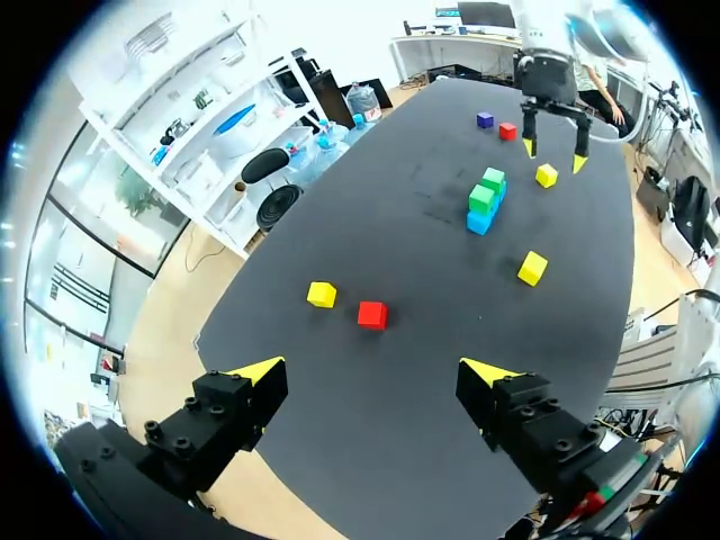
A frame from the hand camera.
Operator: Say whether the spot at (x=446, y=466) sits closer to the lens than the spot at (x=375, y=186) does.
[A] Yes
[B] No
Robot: [A] Yes
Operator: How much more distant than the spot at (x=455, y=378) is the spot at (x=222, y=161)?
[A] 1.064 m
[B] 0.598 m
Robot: [A] 1.064 m
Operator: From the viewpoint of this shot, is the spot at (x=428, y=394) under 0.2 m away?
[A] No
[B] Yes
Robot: [A] No
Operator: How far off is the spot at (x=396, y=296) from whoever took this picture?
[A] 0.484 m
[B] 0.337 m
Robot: [B] 0.337 m
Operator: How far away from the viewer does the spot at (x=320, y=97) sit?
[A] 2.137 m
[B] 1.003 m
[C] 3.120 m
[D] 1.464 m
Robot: [D] 1.464 m
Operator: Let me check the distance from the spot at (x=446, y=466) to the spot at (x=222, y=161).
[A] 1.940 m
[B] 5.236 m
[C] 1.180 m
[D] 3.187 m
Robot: [A] 1.940 m
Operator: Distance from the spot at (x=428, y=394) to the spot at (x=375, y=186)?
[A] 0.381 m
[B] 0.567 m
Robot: [A] 0.381 m
